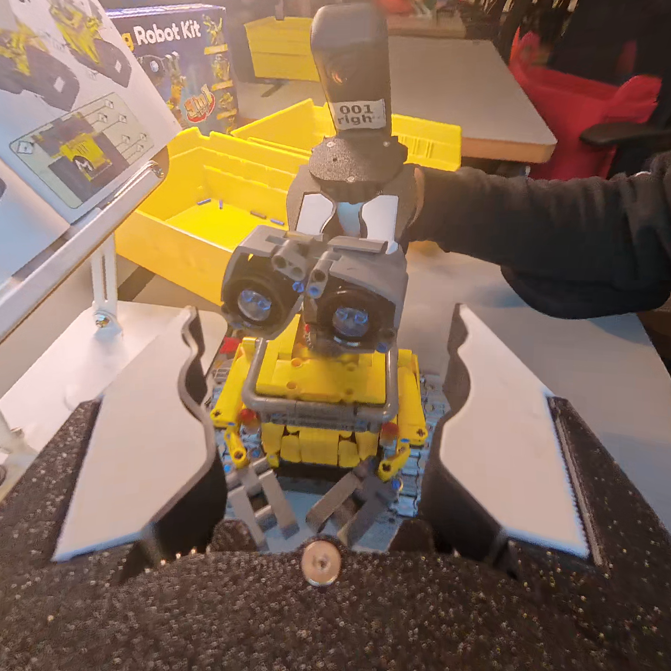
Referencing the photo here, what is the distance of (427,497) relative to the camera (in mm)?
77

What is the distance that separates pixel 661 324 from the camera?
483 millimetres

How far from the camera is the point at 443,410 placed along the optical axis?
315mm

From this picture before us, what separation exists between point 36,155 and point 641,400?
50.2cm

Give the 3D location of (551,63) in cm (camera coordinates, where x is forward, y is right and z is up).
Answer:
(118.4, 71.4, 89.4)

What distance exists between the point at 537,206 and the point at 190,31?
0.54 m

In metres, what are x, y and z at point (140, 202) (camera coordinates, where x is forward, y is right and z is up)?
(0.252, -0.139, 0.095)

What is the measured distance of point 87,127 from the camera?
0.23 meters

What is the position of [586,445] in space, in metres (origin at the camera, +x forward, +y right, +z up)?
(0.076, 0.054, -0.024)

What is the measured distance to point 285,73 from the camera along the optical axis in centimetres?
89.7

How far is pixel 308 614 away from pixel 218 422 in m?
0.16

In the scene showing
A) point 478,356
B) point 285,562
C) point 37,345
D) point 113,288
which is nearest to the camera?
point 285,562

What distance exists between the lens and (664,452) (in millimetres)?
297

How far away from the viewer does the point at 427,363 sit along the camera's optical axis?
35.9 cm

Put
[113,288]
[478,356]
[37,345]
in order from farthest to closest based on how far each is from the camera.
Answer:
[37,345] > [113,288] > [478,356]

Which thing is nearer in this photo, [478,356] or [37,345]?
[478,356]

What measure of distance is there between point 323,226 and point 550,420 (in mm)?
204

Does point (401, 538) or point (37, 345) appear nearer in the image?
point (401, 538)

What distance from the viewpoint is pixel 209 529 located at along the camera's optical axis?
0.233 ft

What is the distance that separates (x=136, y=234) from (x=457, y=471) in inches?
16.99

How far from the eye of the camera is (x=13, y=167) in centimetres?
18.8

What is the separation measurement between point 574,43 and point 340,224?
140.0cm
